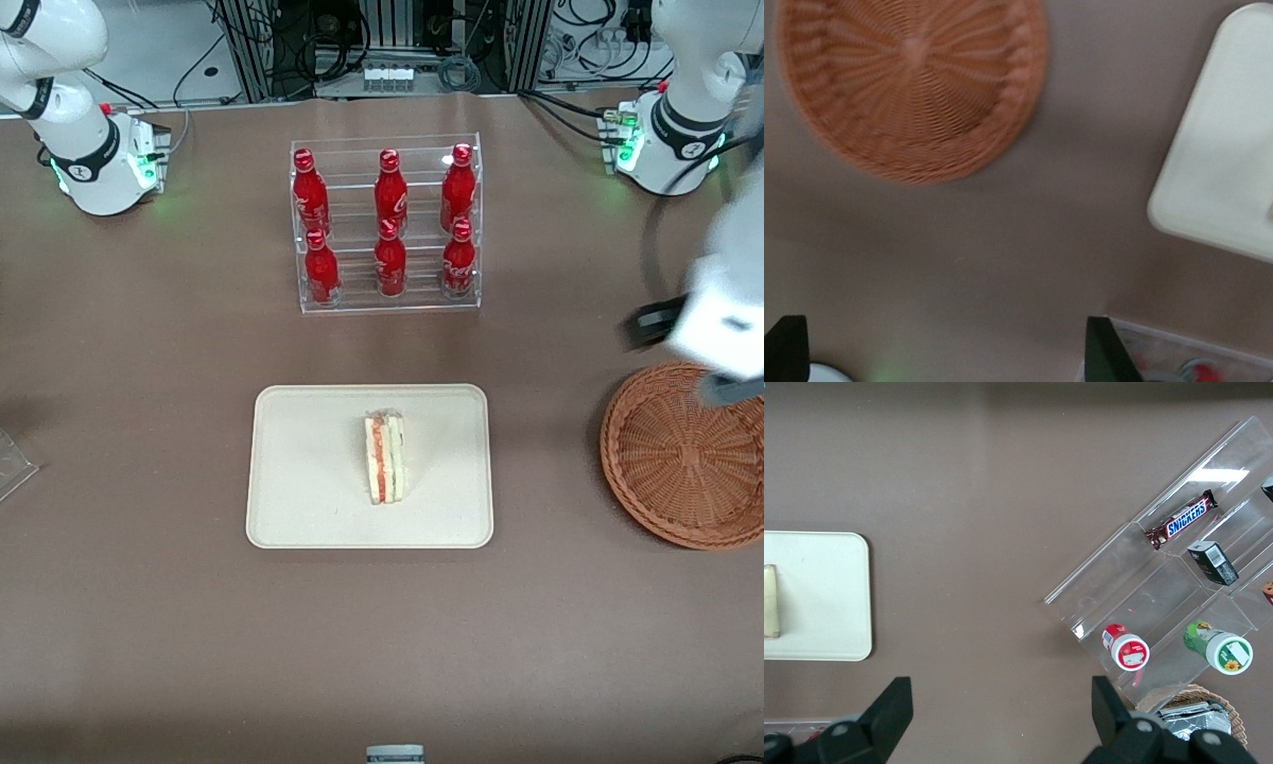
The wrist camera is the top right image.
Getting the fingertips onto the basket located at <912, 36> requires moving three inches to the left, six inches up and sixteen inches forward.
